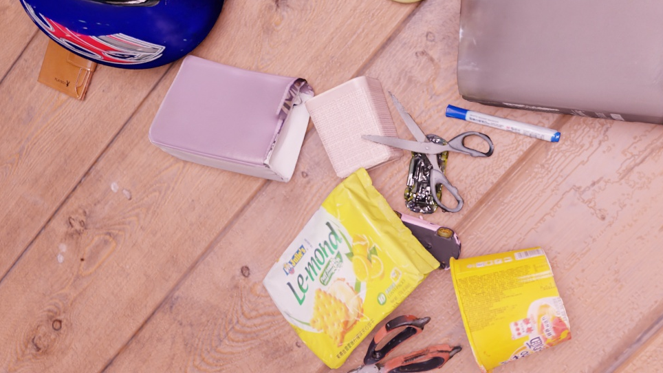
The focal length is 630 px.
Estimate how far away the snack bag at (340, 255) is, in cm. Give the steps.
Edge pixels: (399, 217), (291, 326)
Physical span parallel to the image plane ≈ 20.0 cm
Apparent span = sqrt((399 - 291)^2 + (326 - 217)^2) = 153 px
Depth = focal length * physical span / apparent span = 630 * 20.0 / 153 = 82.4 cm
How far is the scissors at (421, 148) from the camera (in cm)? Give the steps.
Edge pixels: (388, 93), (493, 151)
Physical span parallel to the image plane ≈ 15.0 cm
Apparent span = sqrt((493 - 388)^2 + (151 - 93)^2) = 120 px
Depth = focal length * physical span / apparent span = 630 * 15.0 / 120 = 78.8 cm
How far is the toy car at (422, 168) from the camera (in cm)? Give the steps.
Edge pixels: (433, 133), (419, 213)
Physical span parallel to the image plane ≈ 10.6 cm
Apparent span = sqrt((433 - 419)^2 + (213 - 133)^2) = 81 px
Depth = focal length * physical span / apparent span = 630 * 10.6 / 81 = 82.4 cm
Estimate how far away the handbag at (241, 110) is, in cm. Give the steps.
Edge pixels: (160, 105), (305, 135)
Physical span parallel to the image plane ≈ 20.9 cm
Apparent span = sqrt((305 - 160)^2 + (135 - 105)^2) = 148 px
Depth = focal length * physical span / apparent span = 630 * 20.9 / 148 = 89.0 cm
